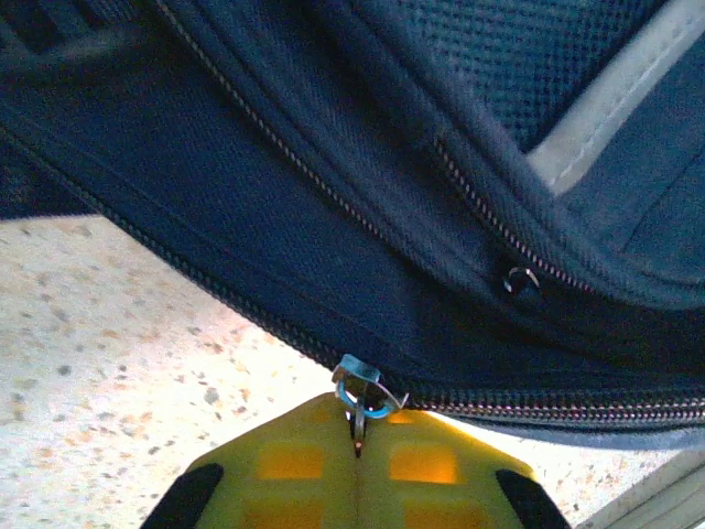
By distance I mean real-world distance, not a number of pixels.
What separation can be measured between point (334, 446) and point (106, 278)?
81 millimetres

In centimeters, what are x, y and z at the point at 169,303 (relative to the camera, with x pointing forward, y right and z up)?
(11.8, -5.1, -1.1)

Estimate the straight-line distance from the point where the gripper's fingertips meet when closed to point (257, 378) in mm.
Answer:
45

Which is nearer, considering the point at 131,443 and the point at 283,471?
the point at 283,471

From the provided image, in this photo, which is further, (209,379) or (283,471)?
(209,379)

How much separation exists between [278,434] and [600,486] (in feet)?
0.517

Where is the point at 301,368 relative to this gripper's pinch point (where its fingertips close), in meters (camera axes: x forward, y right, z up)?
(0.037, -0.017, 0.003)

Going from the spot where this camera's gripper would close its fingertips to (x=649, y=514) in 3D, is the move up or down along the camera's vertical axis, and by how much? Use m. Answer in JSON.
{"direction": "down", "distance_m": 0.066}

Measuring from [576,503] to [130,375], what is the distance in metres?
0.169

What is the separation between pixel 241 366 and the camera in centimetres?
12.5

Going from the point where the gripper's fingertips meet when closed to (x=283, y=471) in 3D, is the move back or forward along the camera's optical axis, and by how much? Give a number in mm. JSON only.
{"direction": "back", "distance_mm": 26}

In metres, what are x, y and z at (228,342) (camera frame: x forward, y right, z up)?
(0.123, -0.036, -0.023)

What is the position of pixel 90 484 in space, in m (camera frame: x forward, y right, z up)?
(0.119, -0.074, -0.062)

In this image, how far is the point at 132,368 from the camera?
11.8 cm

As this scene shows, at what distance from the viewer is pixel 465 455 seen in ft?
0.217

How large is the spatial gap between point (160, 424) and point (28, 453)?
3.4cm

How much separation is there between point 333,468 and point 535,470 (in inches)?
5.02

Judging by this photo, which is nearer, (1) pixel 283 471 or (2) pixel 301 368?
(1) pixel 283 471

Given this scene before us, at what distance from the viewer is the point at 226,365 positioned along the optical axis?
124 mm

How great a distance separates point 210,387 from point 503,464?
0.289ft

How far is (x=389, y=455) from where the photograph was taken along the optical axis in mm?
68

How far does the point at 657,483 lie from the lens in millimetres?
175

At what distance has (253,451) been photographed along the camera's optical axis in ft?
0.221

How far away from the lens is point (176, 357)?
0.120m

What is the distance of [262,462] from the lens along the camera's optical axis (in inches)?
2.60
